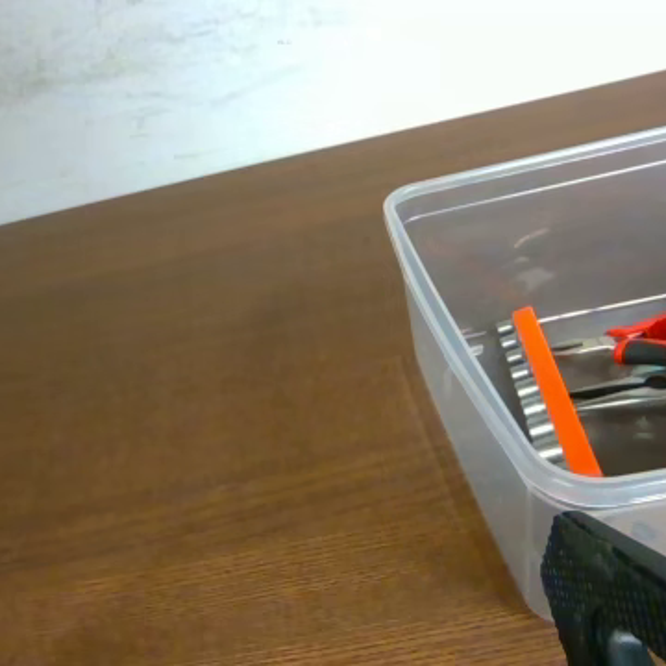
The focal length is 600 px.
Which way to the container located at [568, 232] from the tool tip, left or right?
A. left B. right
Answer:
B
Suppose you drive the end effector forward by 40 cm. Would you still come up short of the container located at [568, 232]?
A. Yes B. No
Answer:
B
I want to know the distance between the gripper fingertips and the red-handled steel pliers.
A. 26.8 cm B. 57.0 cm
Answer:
A
